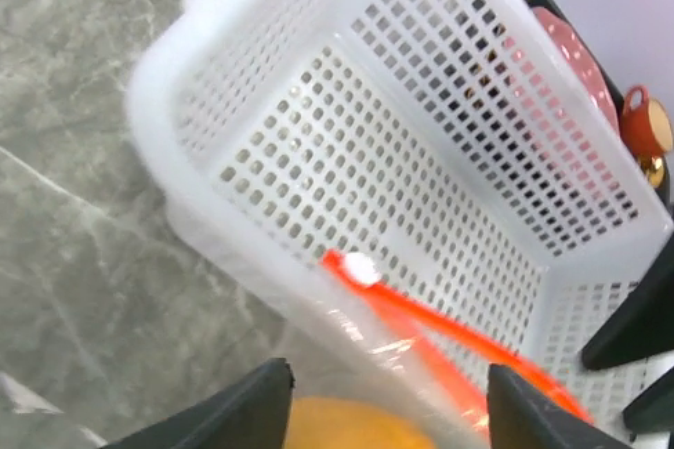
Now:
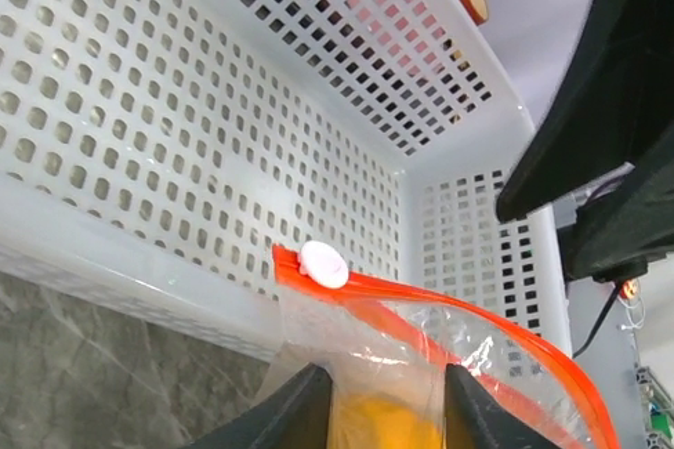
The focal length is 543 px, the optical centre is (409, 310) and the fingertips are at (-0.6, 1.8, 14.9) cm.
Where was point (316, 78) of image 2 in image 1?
[483, 180]
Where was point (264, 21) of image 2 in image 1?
[448, 134]
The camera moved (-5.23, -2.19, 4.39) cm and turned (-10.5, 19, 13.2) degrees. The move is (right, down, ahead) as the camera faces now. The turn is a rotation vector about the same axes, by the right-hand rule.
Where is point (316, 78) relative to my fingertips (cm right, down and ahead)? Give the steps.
In image 1: (483, 180)
Lens distortion: small
Without the rotation = (483, 180) rotated by (10.5, -19, -13.2) degrees = (254, 72)
Shift in x = 254 - 316 = -62 px
Pixels from centre = 254 - 409 = -155 px
Depth = (focal length * move right - pixels from centre * move ahead) / shift = (543 * (-5.23) - (-155) * 4.39) / (-62) = (-2839.89 - (-680.45)) / (-62) = -2159.44 / (-62) = 34.8 cm
Right of the camera = (x - centre x) * depth / focal length = (316 - 409) * 34.8 / 543 = -6.0 cm
Down from the camera = (y - centre y) * depth / focal length = (78 - 310) * 34.8 / 543 = -14.9 cm
Offset = (right, down, depth) - fingertips = (-6.0, -14.9, 34.8) - (-0.6, 1.8, 14.9) = (-5.4, -16.7, 19.9) cm
Between the fingers? no
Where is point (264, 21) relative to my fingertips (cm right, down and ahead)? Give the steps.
In image 1: (448, 134)
Lens distortion: small
Without the rotation = (448, 134) rotated by (10.5, -19, -13.2) degrees = (201, 22)
Shift in x = 201 - 264 = -63 px
Pixels from centre = 201 - 409 = -208 px
Depth = (focal length * move right - pixels from centre * move ahead) / shift = (543 * (-5.23) - (-208) * 4.39) / (-63) = (-2839.89 - (-913.12)) / (-63) = -1926.77 / (-63) = 30.6 cm
Right of the camera ≈ -8.3 cm
Down from the camera ≈ -16.5 cm
Offset = (right, down, depth) - fingertips = (-8.3, -16.5, 30.6) - (-0.6, 1.8, 14.9) = (-7.7, -18.3, 15.7) cm
Between the fingers? no
